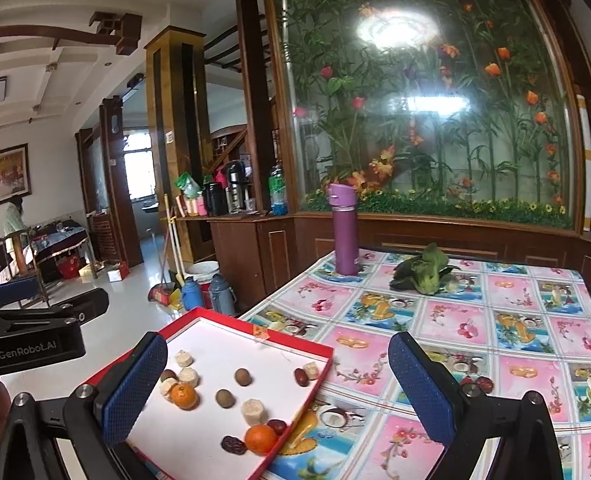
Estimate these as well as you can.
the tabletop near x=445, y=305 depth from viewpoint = 46.1 centimeters
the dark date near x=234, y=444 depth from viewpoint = 20.4 centimeters
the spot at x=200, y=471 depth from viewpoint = 17.6 centimeters
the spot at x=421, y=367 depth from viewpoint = 8.2 centimeters
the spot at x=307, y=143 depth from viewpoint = 158.9 centimeters
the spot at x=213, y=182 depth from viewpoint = 178.7 centimeters
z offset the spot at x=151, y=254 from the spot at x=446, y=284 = 316.7 centimeters
